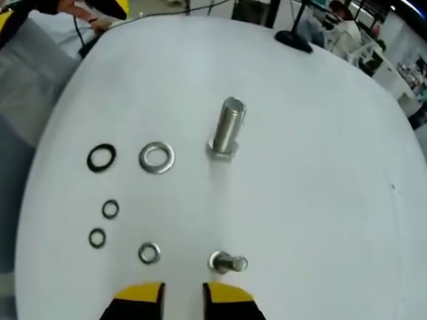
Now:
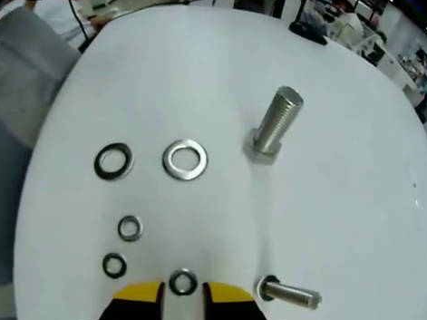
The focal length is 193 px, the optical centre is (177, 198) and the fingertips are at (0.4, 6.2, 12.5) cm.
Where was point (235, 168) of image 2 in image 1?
[197, 164]
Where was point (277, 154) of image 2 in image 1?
[234, 154]
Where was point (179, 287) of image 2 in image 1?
[145, 256]
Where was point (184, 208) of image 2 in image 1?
[154, 195]
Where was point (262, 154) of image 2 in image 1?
[220, 154]
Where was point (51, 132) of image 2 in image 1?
[52, 133]
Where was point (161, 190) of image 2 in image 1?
[138, 182]
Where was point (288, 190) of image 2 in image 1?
[243, 184]
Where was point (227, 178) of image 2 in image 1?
[190, 172]
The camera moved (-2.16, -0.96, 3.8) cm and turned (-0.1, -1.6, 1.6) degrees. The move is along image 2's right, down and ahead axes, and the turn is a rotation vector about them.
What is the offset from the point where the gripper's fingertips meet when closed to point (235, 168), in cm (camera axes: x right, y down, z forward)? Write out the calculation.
Same point in image 1: (197, 164)
Lens distortion: small
Corrected for the turn = (197, 164) rotated by (0.1, 1.6, -1.6) degrees = (202, 163)
Shift in x = 202 - 235 = -33 px
Pixels from centre = 202 - 177 = 25 px
Depth = (focal length · move right - pixels from centre · move ahead) / shift = (193 · (-2.16) - 25 · 3.8) / (-33) = (-416.88 - 95) / (-33) = -511.88 / (-33) = 15.5 cm
Right of the camera ≈ 4.9 cm
Down from the camera ≈ -2.6 cm
From the fingertips = (right, down, depth) - fingertips = (4.9, -2.6, 15.5) - (0.4, 6.2, 12.5) = (4.5, -8.8, 3.0) cm
Would the fingertips close on that exact spot? no
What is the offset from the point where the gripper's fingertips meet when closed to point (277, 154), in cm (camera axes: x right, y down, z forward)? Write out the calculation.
Same point in image 1: (234, 154)
Lens distortion: too large to triangulate
Estimated depth ≈ 13.9 cm
Right of the camera ≈ 8.2 cm
Down from the camera ≈ -3.6 cm
From the fingertips = (right, down, depth) - fingertips = (8.2, -3.6, 13.9) - (0.4, 6.2, 12.5) = (7.8, -9.8, 1.4) cm
Would the fingertips close on that exact spot? no
